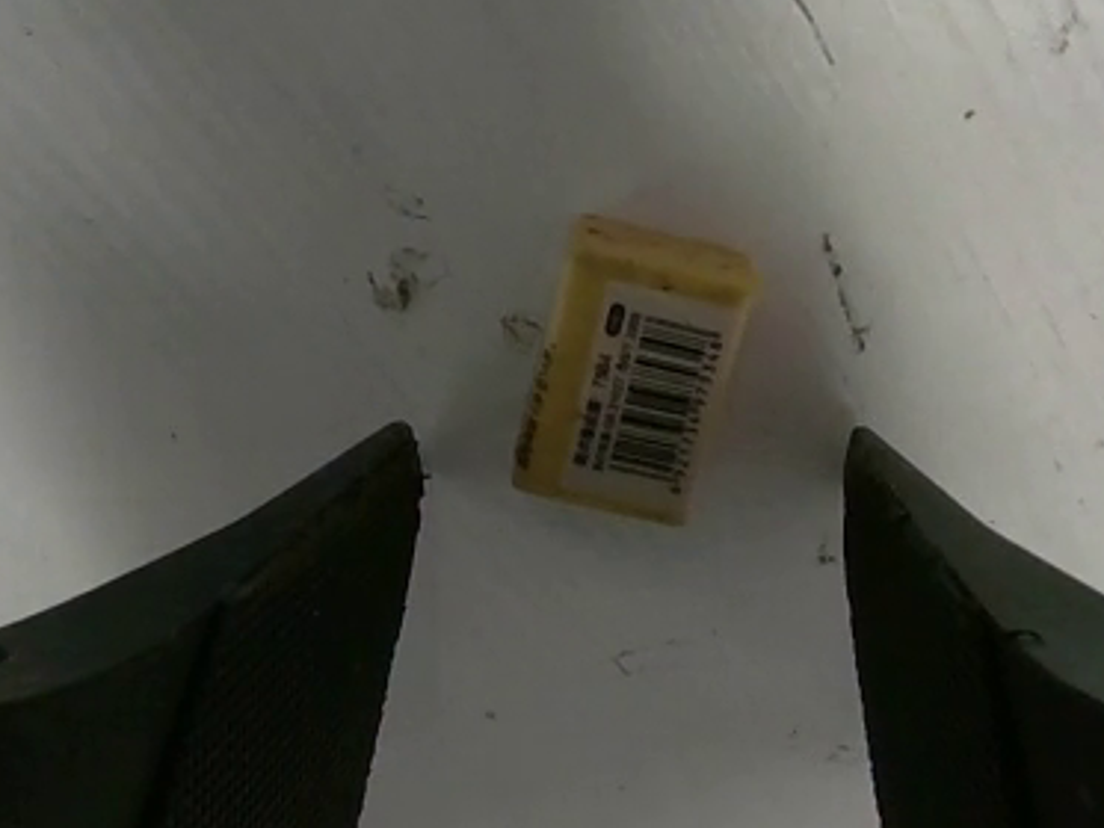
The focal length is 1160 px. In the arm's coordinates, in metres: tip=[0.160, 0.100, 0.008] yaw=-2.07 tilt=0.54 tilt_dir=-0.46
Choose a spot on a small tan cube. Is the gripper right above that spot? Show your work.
Small tan cube: pixel (637, 353)
Where the gripper would land: (626, 453)
Offset right in the picture ≈ 0.002 m
Offset up in the picture ≈ 0.018 m
Picture right, in the arm's axes = (cos(yaw), sin(yaw)) = (cos(-2.07), sin(-2.07)) = (-0.479, -0.878)
Picture up, in the arm's axes = (-sin(yaw), cos(yaw)) = (0.878, -0.479)
Move = offset right · picture right + offset up · picture up = 0.002 · (-0.479, -0.878) + 0.018 · (0.878, -0.479) = (0.015, -0.010) m
Goal = tip + move = (0.160, 0.100) + (0.015, -0.010) = (0.175, 0.090) m
Length of the move = √(0.015² + (-0.010)²) = 0.018 m
Lined up (within 0.02 m)? 0.018 < 0.02, so yes
